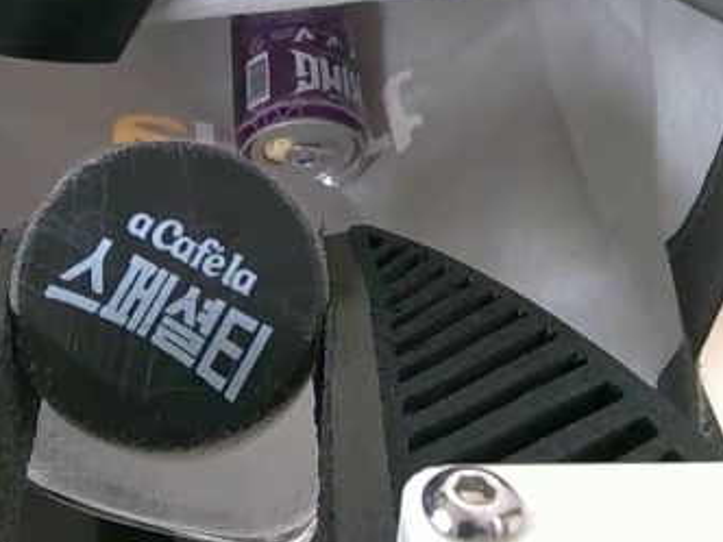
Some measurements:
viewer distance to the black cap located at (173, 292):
98 mm
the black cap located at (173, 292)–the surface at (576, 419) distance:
45 mm
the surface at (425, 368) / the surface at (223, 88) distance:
327 mm
